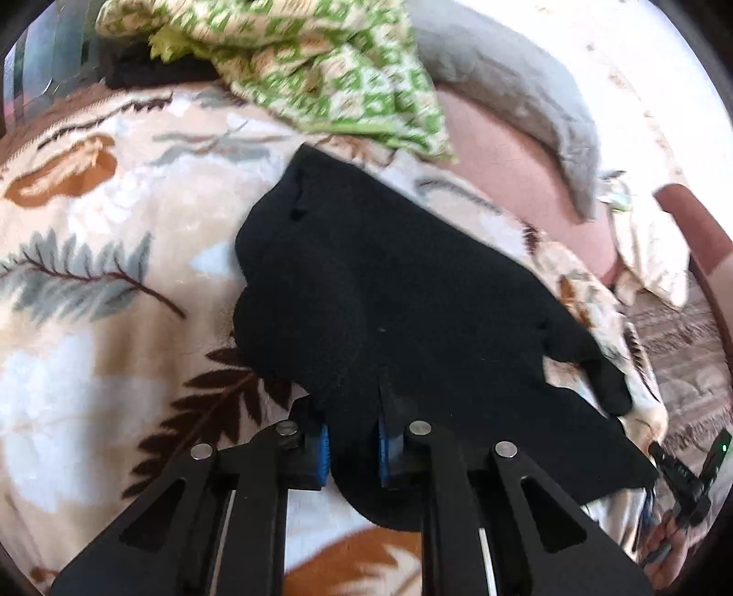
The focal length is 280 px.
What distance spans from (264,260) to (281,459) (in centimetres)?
10.0

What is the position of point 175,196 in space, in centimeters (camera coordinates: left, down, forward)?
(10.5, -6.1, 13.6)

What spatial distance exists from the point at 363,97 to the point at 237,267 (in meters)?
0.30

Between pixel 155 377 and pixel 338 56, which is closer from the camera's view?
pixel 155 377

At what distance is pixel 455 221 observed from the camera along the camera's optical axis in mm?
323

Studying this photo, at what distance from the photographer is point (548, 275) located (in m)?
0.38

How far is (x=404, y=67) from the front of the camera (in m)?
0.31

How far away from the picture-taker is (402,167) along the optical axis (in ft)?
1.11

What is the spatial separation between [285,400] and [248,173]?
5.48 inches

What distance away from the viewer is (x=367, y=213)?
20.5 centimetres

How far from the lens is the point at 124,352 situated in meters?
0.10

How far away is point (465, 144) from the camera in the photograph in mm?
443

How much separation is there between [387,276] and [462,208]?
0.24 m

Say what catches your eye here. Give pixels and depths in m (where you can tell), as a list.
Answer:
- cream cloth (651, 248)
- grey pillow (513, 87): 0.323 m
- leaf-print blanket (92, 367)
- green checked quilt (312, 60): 0.282 m

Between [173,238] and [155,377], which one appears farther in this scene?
[173,238]

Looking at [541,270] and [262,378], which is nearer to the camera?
[262,378]

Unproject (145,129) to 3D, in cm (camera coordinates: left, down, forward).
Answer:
(23.1, -19.0, 20.8)

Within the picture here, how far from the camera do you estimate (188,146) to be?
0.21 metres
